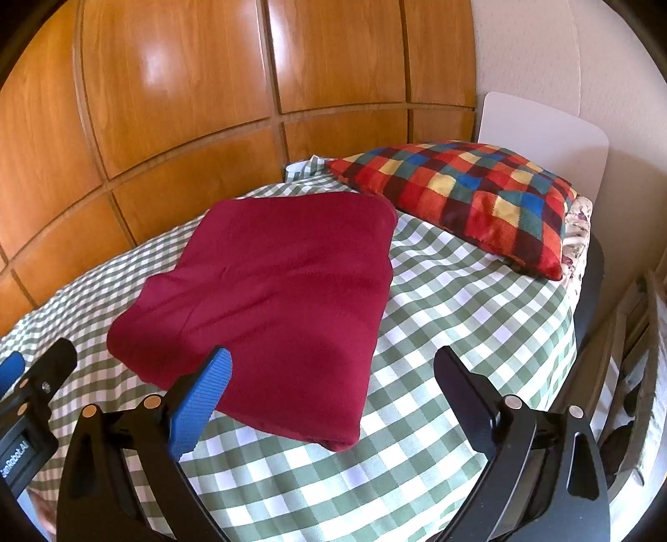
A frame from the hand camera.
The multicoloured checked pillow located at (x=467, y=195) is how far from the camera, in inches?
~11.7 inches
Give the 3D distance separating the bed located at (x=437, y=334) and the multicoloured checked pillow located at (x=467, y=195). Give it in inches.
~7.9 inches
What's the camera depth reading for the bed located at (x=437, y=334), in inches?
~8.2 inches
